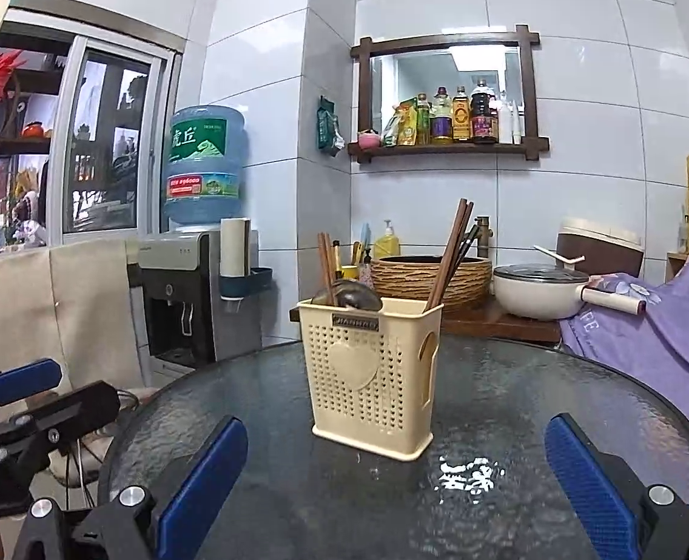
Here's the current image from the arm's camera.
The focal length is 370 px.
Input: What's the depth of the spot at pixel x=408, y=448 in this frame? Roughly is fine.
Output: ~35 centimetres
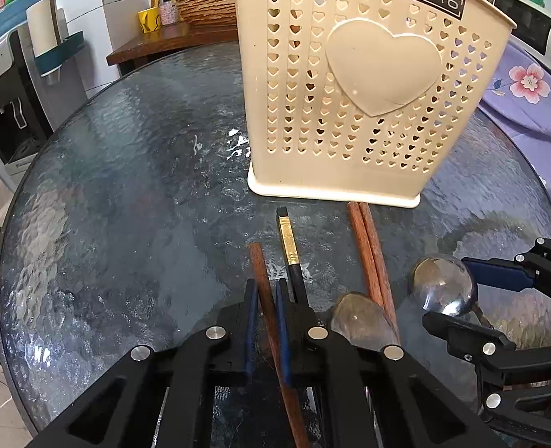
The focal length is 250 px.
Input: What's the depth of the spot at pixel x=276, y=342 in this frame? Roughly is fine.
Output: ~12 centimetres
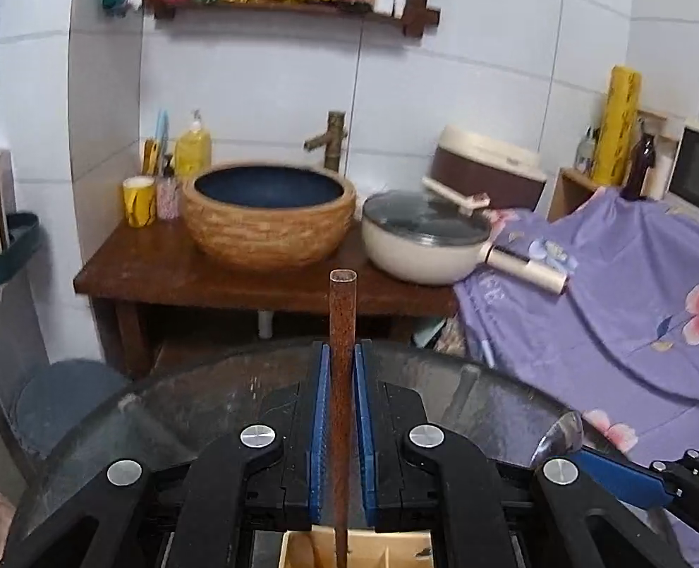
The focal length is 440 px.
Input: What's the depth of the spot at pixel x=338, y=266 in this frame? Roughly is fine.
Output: ~93 centimetres
